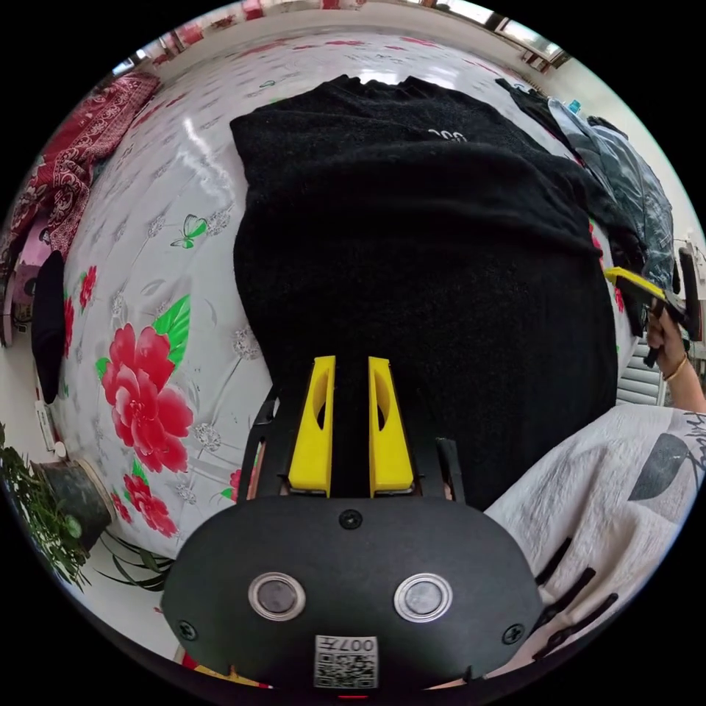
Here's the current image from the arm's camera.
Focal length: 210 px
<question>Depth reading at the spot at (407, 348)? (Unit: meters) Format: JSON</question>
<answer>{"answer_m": 0.154}</answer>
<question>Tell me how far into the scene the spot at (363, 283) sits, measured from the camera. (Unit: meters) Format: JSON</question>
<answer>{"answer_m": 0.147}</answer>
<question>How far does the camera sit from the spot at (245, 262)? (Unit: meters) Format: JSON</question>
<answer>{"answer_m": 0.146}</answer>
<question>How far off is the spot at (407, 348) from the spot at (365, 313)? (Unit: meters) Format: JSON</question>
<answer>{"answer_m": 0.041}</answer>
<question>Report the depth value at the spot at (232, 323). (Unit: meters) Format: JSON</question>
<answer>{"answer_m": 0.155}</answer>
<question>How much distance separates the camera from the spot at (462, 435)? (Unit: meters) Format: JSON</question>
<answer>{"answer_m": 0.165}</answer>
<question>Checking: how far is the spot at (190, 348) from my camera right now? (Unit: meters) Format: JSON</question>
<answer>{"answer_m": 0.153}</answer>
